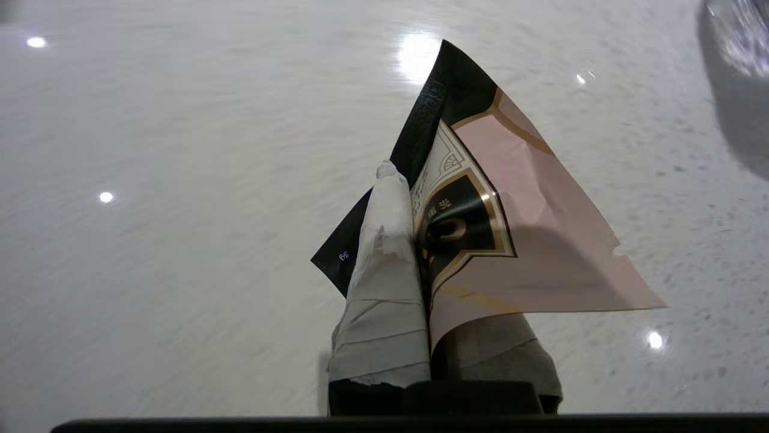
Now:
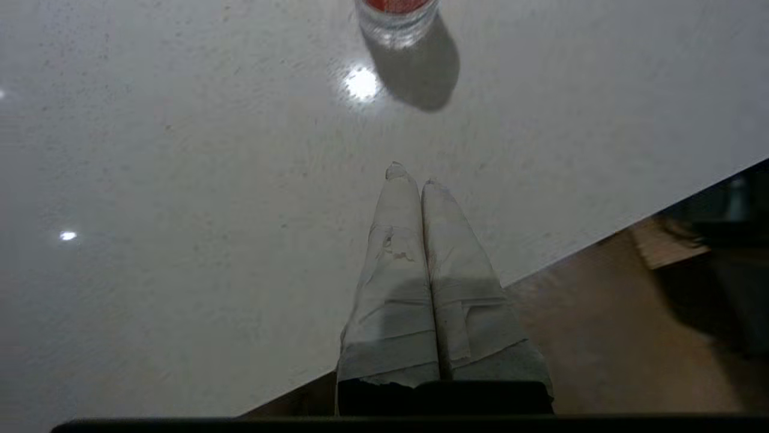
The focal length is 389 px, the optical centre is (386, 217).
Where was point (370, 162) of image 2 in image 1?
[670, 258]
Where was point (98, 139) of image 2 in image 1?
[203, 189]
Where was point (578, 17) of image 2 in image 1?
out of view
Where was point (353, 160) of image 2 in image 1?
[640, 253]
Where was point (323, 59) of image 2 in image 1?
[605, 70]
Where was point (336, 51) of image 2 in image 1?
[630, 56]
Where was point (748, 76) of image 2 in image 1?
out of view
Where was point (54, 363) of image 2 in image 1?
out of view
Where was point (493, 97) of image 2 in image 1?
out of view
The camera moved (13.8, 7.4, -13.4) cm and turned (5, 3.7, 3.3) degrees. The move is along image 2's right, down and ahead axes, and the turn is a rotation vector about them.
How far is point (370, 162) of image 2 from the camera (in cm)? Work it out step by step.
In image 1: (670, 258)
Lens distortion: small
Corrected for the turn = (670, 258) rotated by (-5, -3.7, -3.3) degrees = (639, 275)
Shift in x = 639 - 370 = 269 px
Pixels from centre = 639 - 386 = 253 px
Depth = (focal length · move right - pixels from centre · move ahead) / shift = (389 · 13.8 - 253 · (-13.4)) / 269 = (5368.2 - (-3390.2)) / 269 = 8758.4 / 269 = 32.6 cm
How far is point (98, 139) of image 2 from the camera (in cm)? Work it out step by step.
In image 1: (203, 189)
Lens distortion: small
Corrected for the turn = (203, 189) rotated by (-5, -3.7, -3.3) degrees = (171, 234)
Shift in y = 234 - 139 = 95 px
Pixels from centre = 234 - 217 = 17 px
Depth = (focal length · move down - pixels from centre · move ahead) / shift = (389 · 7.4 - 17 · (-13.4)) / 95 = (2878.6 - (-227.8)) / 95 = 3106.4 / 95 = 32.7 cm
